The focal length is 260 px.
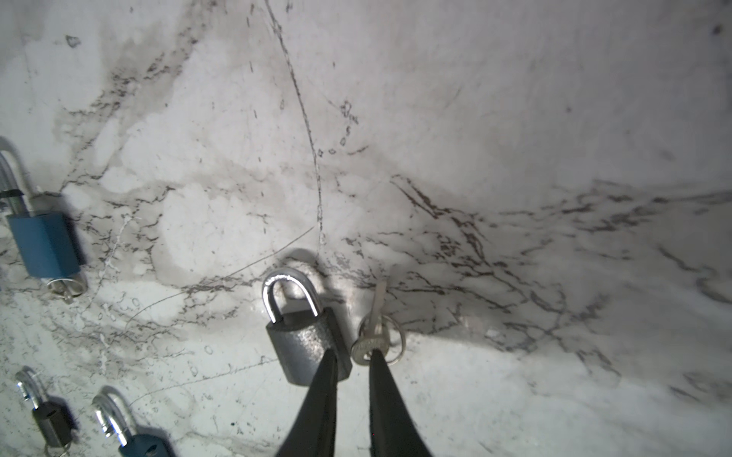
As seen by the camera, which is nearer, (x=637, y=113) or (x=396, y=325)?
(x=637, y=113)

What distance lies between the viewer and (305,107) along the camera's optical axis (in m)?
0.09

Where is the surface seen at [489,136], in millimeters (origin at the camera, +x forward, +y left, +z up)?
(80, -42, 24)

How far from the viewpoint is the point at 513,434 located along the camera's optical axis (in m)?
0.10

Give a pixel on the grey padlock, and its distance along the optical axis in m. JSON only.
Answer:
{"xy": [305, 344], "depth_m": 0.106}

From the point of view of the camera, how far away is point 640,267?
77 mm

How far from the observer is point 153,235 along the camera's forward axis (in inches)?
5.23

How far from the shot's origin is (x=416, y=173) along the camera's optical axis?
3.48 inches

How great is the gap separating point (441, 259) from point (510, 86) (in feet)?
0.18

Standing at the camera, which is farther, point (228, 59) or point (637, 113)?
point (228, 59)

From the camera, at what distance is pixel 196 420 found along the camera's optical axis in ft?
0.54

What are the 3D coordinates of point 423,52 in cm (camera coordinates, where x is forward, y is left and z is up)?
(7.9, -2.1, 4.8)

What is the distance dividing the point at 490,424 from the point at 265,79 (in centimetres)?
15.7

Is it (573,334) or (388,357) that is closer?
(573,334)

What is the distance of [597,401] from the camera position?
0.298ft

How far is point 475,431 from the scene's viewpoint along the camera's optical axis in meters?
0.11

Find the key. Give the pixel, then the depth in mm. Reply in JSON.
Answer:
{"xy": [376, 312], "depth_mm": 101}

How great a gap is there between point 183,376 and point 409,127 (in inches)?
7.33

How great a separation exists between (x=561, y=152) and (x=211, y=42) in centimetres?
12.6
